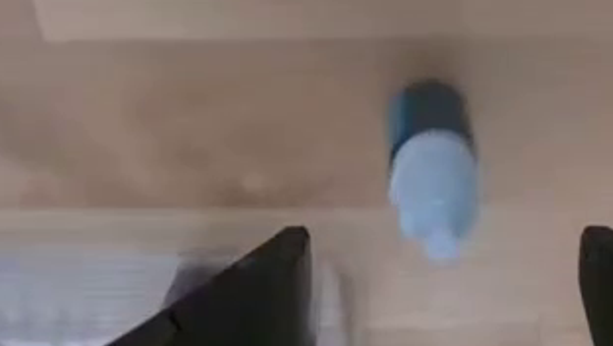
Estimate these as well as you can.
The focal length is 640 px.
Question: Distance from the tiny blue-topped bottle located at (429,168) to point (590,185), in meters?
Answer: About 0.056 meters.

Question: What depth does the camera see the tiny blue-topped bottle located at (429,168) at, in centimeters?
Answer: About 12.6 centimeters.

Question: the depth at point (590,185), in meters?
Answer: About 0.154 meters.

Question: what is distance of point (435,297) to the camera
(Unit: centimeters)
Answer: About 18.2 centimeters.

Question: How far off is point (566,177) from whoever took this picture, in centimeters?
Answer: About 15.4 centimeters.

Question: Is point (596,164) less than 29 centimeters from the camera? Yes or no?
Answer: Yes.

